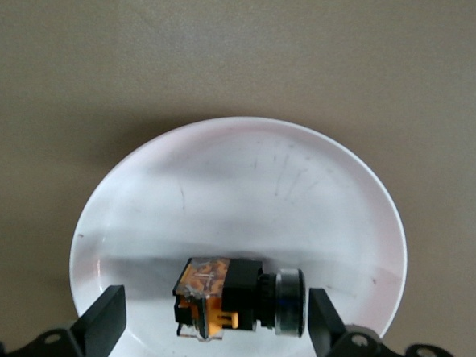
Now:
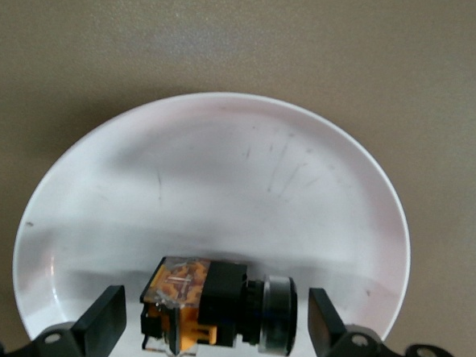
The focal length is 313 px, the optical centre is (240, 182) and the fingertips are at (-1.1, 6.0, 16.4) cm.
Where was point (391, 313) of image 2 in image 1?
[394, 300]
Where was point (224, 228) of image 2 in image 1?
[240, 229]
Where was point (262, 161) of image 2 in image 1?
[268, 170]
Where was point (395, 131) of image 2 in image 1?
[385, 135]
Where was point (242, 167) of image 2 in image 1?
[251, 176]
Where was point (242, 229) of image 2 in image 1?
[256, 229]
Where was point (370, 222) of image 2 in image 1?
[369, 217]
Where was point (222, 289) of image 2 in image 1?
[240, 282]
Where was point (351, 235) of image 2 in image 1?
[353, 230]
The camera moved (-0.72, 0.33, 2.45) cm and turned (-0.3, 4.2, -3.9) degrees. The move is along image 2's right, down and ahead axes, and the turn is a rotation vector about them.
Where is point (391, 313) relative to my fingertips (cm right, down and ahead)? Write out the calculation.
Same point in image 1: (394, 300)
Lens distortion: small
Without the rotation = (394, 300) rotated by (0.3, -4.2, 3.9) degrees = (358, 304)
Shift in x = 358 − 391 = -33 px
Pixels from centre = 358 − 240 = 118 px
Depth = (focal length × move right − pixels from centre × move ahead) / shift = (313 × (-0.72) − 118 × 2.45) / (-33) = (-225.36 − 289.1) / (-33) = -514.46 / (-33) = 15.6 cm
Right of the camera ≈ 7.6 cm
Down from the camera ≈ 6.7 cm
Offset = (right, down, depth) − fingertips = (7.6, 6.7, 15.6) − (-1.1, 6.0, 16.4) = (8.7, 0.7, -0.8) cm
Between the fingers? no
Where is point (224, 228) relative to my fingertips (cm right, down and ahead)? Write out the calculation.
Same point in image 1: (240, 229)
Lens distortion: small
Without the rotation = (240, 229) rotated by (0.3, -4.2, 3.9) degrees = (214, 227)
Shift in x = 214 − 224 = -10 px
Pixels from centre = 214 − 240 = -26 px
Depth = (focal length × move right − pixels from centre × move ahead) / shift = (313 × (-0.72) − (-26) × 2.45) / (-10) = (-225.36 − (-63.7)) / (-10) = -161.66 / (-10) = 16.2 cm
Right of the camera = (x − centre x) × depth / focal length = (224 − 240) × 16.2 / 313 = -0.8 cm
Down from the camera = (y − centre y) × depth / focal length = (228 − 182) × 16.2 / 313 = 2.4 cm
Offset = (right, down, depth) − fingertips = (-0.8, 2.4, 16.2) − (-1.1, 6.0, 16.4) = (0.3, -3.6, -0.2) cm
Between the fingers? no
